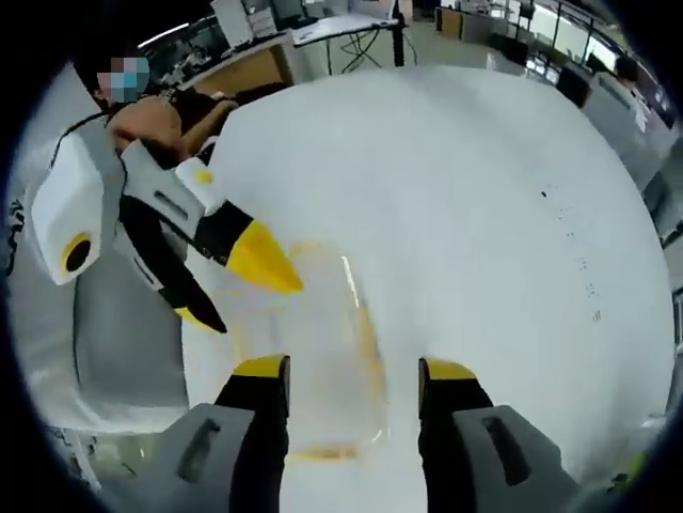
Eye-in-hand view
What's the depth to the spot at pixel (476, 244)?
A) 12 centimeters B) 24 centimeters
B
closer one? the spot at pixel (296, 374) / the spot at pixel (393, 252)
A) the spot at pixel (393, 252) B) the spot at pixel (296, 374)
B
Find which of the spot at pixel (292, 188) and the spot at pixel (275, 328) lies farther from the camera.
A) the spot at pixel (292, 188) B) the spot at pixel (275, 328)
A
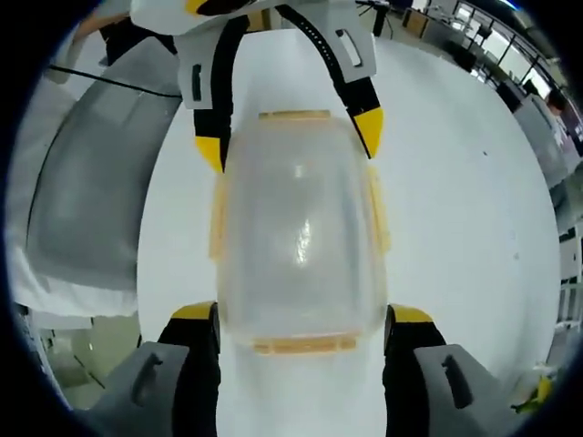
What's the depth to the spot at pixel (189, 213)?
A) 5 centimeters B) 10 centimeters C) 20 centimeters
C
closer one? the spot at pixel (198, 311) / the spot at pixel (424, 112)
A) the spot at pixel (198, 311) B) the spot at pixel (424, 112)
A
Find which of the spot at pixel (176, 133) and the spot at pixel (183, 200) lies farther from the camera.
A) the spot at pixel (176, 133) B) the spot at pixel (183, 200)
A
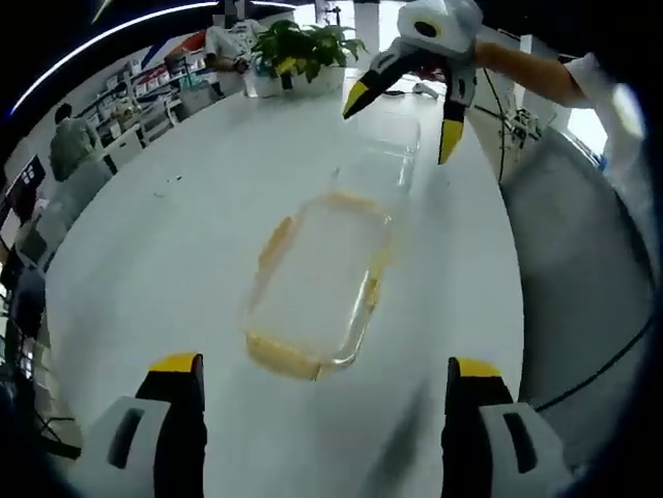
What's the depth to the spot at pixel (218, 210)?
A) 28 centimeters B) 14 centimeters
A
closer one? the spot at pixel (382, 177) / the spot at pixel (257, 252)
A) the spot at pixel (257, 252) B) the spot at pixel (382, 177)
A
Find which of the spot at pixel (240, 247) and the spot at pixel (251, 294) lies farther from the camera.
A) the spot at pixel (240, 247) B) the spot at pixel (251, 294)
A
